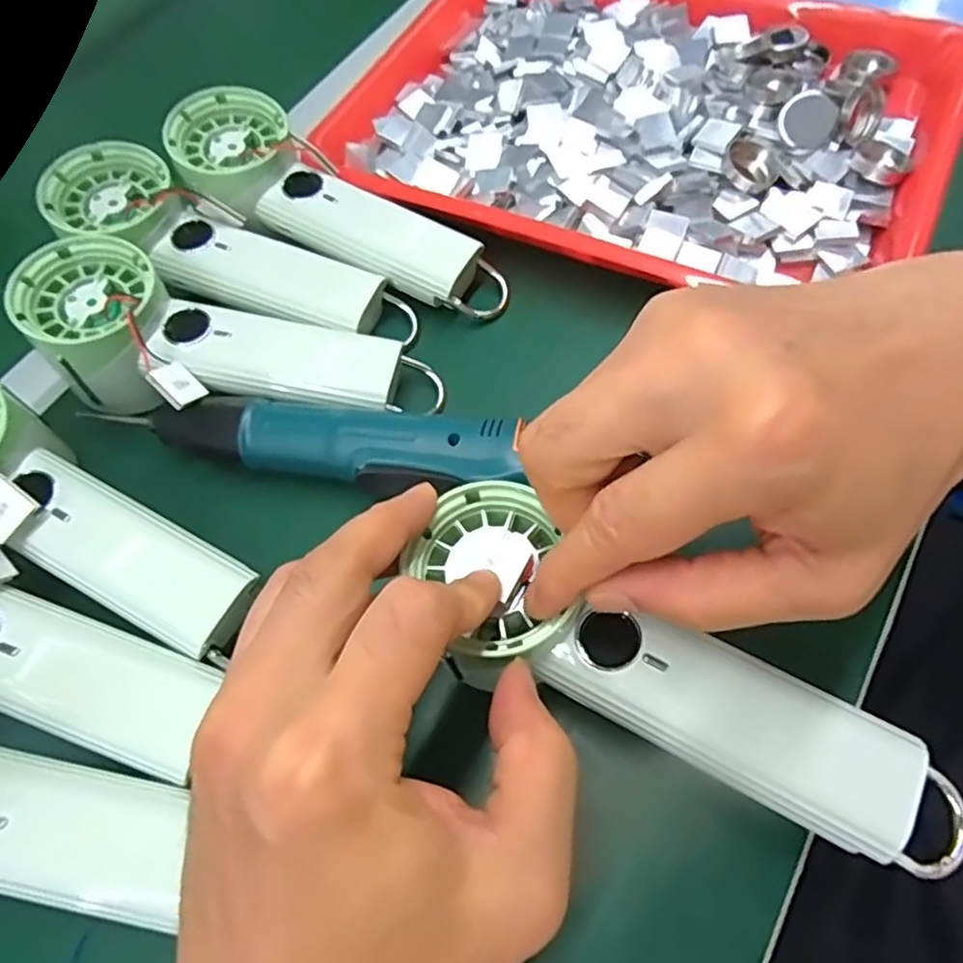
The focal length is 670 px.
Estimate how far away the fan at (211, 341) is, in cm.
31.5
